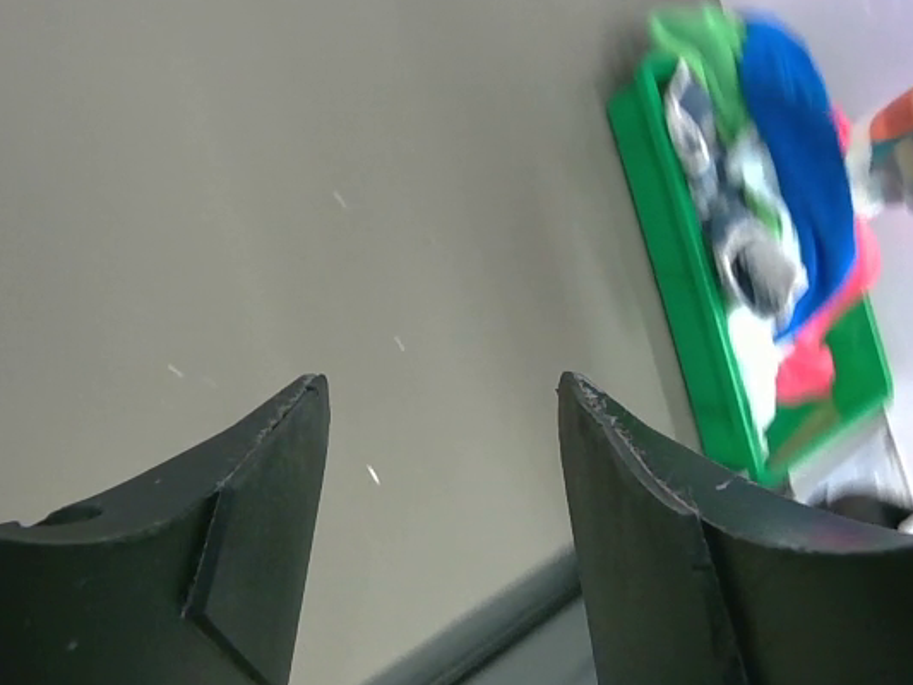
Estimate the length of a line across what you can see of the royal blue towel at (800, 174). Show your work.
Actual size: about 25.9 cm
Opposite edges: (779, 22), (820, 308)
Size in pixels = sqrt((820 - 779)^2 + (308 - 22)^2) = 289 px
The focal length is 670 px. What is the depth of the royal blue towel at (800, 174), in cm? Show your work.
Depth = focal length * actual size / size in pixels = 670 * 25.9 / 289 = 60.0 cm
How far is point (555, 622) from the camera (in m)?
0.502
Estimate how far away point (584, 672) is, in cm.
50.5
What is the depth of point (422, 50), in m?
0.510
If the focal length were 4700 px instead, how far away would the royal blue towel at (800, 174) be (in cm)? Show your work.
Depth = focal length * actual size / size in pixels = 4700 * 25.9 / 289 = 421.2 cm
